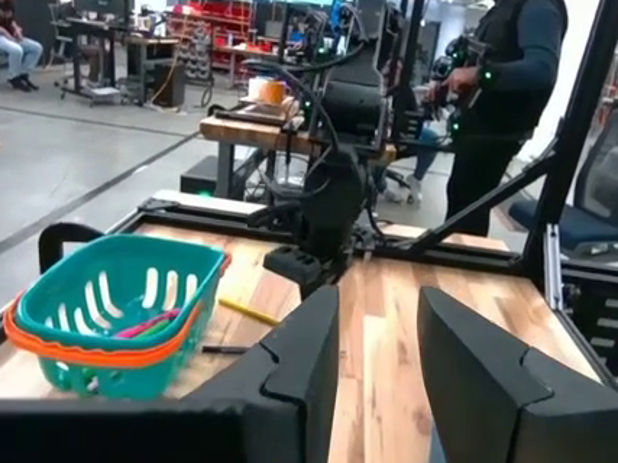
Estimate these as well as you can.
What's the depth of pixel 227,122 in this frame in m?
Around 1.95 m.
Of pixel 174,41 and pixel 585,310, which has the smaller depth?
Pixel 585,310.
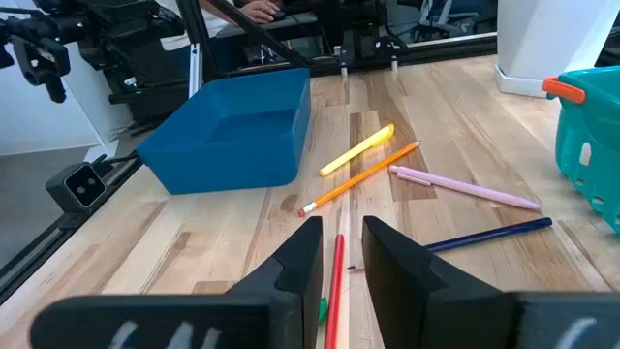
What's the depth of pixel 422,99 in this frame in m?
Around 0.52 m.
Of pixel 526,145 and pixel 132,256, which has the smaller depth?
Pixel 132,256.
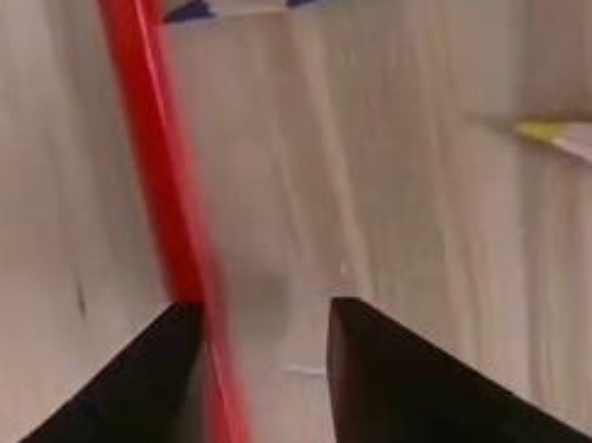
What's the depth of pixel 429,439 in this frame in m?
Around 0.07 m.
Of pixel 549,356 and pixel 349,315, which has the smaller depth?
Pixel 349,315.
